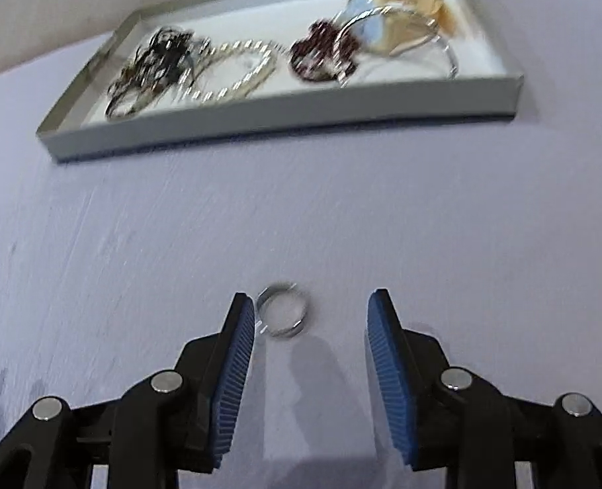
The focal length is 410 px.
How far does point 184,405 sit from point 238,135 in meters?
0.169

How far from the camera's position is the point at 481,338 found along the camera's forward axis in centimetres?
13.1

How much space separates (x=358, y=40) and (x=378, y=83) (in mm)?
80

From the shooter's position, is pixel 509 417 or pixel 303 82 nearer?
pixel 509 417

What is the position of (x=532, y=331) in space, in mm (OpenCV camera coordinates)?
(81, 33, 127)

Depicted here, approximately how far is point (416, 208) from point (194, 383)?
12.1 centimetres

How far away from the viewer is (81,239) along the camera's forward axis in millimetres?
199

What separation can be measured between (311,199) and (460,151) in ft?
0.243

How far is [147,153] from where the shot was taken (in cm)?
22.7

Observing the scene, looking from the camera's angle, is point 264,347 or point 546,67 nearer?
point 264,347

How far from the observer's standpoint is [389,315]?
0.107 meters

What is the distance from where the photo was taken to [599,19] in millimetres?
230

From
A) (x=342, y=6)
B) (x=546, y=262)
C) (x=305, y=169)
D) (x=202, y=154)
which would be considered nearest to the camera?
(x=546, y=262)

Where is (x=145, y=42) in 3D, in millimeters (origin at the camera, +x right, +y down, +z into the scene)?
(-149, -186, 331)

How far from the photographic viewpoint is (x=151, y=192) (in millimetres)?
206

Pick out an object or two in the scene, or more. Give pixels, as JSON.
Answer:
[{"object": "small silver ring", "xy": [282, 301]}]

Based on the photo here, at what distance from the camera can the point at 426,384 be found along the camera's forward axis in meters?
0.080

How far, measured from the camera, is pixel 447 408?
7.4cm
